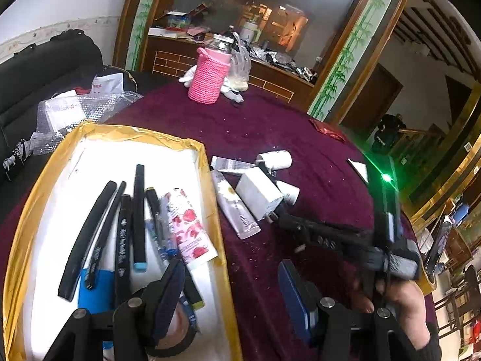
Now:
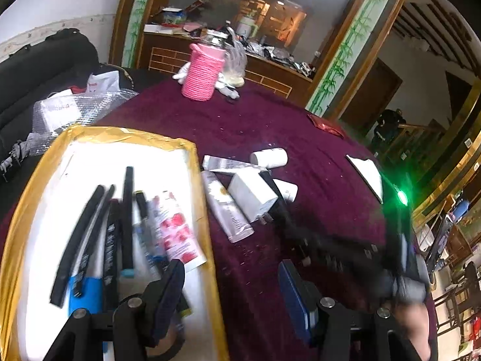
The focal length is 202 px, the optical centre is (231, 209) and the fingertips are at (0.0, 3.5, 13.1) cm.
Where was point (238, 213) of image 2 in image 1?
[246, 211]
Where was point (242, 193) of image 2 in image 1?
[250, 193]
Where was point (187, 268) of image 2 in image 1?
[198, 262]
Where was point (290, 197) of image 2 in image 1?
[291, 200]
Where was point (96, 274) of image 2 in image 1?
[108, 267]
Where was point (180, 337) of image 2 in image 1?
[192, 329]
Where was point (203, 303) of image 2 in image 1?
[215, 297]
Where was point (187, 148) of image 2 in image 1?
[196, 148]
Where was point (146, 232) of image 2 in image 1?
[157, 227]
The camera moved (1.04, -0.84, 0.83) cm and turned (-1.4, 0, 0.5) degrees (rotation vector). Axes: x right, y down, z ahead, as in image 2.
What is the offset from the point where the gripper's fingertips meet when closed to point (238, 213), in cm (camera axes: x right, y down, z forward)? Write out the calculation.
Same point in image 1: (246, 211)
Lens distortion: small
Corrected for the turn = (246, 211) rotated by (1.4, 0, -0.5) degrees = (246, 206)
Shift in x = 246 − 238 = 8 px, too small to triangulate
Estimated depth ≈ 25.6 cm
Right of the camera = (x − centre x) × depth / focal length = (238 − 231) × 25.6 / 202 = 0.9 cm
Down from the camera = (y − centre y) × depth / focal length = (213 − 209) × 25.6 / 202 = 0.5 cm
From the fingertips = (right, down, depth) − fingertips = (0.9, 0.5, 25.6) − (0.0, 3.5, 13.1) = (0.9, -3.0, 12.5) cm
Between the fingers? no
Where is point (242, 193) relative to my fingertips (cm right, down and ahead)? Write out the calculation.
Same point in image 1: (250, 193)
Lens distortion: small
Corrected for the turn = (250, 193) rotated by (1.4, 0, -0.5) degrees = (250, 188)
Shift in x = 250 − 242 = 8 px, too small to triangulate
Estimated depth ≈ 25.5 cm
Right of the camera = (x − centre x) × depth / focal length = (242 − 231) × 25.5 / 202 = 1.4 cm
Down from the camera = (y − centre y) × depth / focal length = (193 − 209) × 25.5 / 202 = -2.0 cm
From the fingertips = (right, down, depth) − fingertips = (1.4, -2.0, 25.5) − (0.0, 3.5, 13.1) = (1.4, -5.5, 12.4) cm
Between the fingers? no
